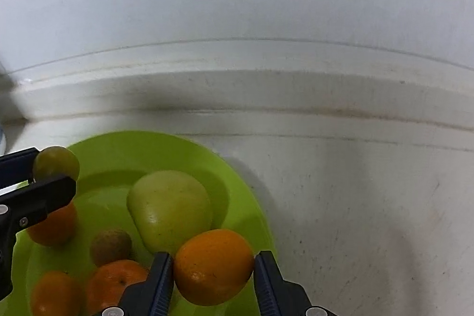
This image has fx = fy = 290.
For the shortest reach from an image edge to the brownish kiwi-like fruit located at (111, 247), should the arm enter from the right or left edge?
Left.

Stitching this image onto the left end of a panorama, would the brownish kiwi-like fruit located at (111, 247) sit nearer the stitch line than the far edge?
No.

